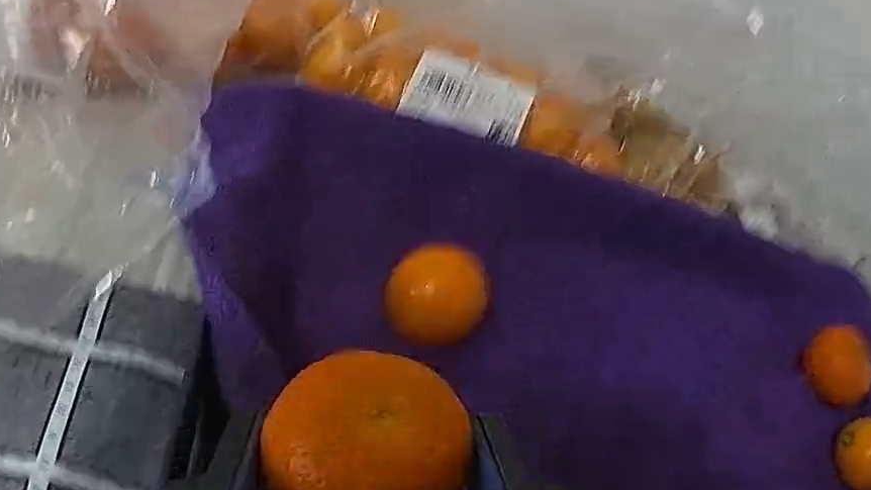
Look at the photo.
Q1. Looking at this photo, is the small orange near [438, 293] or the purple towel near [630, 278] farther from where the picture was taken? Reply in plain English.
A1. Of the small orange near [438, 293] and the purple towel near [630, 278], the one sitting further away is the purple towel.

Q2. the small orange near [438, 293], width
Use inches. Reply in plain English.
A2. The small orange near [438, 293] is approximately 1.3 inches in width.

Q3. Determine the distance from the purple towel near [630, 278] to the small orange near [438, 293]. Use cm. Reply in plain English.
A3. From the purple towel near [630, 278] to the small orange near [438, 293] it is 11.7 centimetres.

